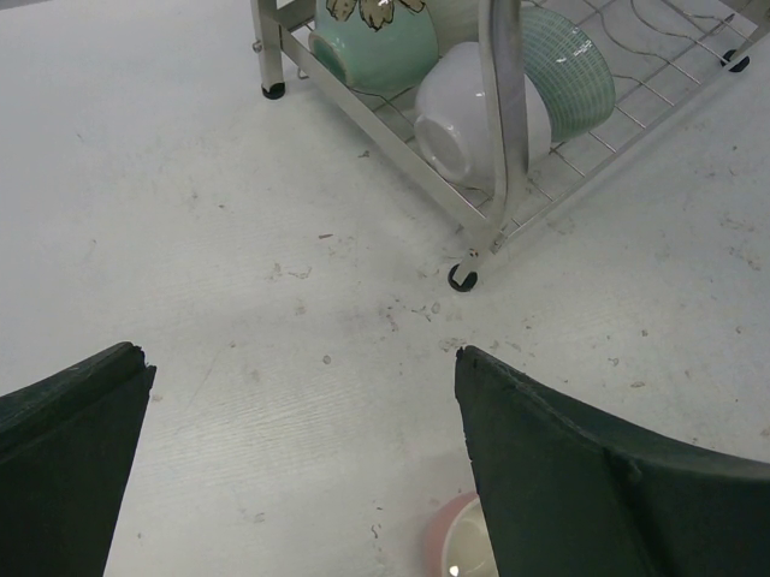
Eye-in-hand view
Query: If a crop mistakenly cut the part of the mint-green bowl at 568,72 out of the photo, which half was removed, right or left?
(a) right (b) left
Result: a
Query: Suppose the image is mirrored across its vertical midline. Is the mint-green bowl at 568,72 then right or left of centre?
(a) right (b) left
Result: b
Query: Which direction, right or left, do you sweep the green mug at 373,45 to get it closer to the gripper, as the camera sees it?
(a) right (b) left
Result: b
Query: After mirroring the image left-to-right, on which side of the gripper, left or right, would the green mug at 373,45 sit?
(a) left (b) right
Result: a
